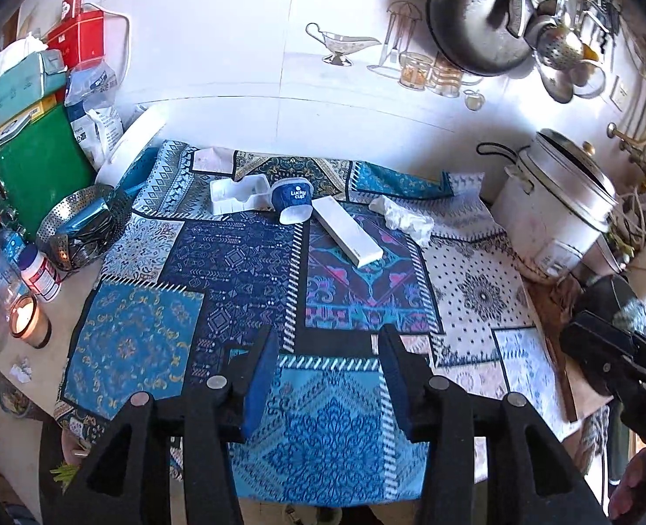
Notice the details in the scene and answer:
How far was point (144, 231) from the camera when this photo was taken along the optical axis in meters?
0.40

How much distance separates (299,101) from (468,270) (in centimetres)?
44.6

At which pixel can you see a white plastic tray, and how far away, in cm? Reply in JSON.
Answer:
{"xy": [236, 196], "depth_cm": 46.0}

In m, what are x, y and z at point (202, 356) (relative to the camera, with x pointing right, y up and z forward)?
(-0.145, -0.111, 0.286)

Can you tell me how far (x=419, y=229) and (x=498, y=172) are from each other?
28.9 centimetres

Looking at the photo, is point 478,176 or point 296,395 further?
point 478,176

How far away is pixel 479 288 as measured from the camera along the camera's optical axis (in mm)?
419

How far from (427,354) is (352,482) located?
0.19 metres

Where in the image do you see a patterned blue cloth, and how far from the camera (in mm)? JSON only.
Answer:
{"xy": [240, 266], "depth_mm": 381}

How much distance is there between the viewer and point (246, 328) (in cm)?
32.0

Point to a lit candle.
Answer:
(27, 321)

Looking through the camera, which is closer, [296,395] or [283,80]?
[296,395]

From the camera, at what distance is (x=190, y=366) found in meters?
0.27

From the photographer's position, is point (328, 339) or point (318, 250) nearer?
point (328, 339)

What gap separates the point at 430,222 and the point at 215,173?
0.45 m

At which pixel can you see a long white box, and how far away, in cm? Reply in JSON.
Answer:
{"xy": [348, 231], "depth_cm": 43.9}

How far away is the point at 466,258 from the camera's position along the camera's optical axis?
0.47m

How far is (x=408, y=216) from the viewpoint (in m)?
0.48

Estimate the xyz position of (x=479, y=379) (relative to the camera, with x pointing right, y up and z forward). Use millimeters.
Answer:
(219, -163, 307)

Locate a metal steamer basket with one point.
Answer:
(82, 231)

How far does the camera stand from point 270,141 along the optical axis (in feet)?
1.66

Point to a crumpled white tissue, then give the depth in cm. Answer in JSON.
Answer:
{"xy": [403, 217], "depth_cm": 45.5}

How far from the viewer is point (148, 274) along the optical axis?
346 millimetres
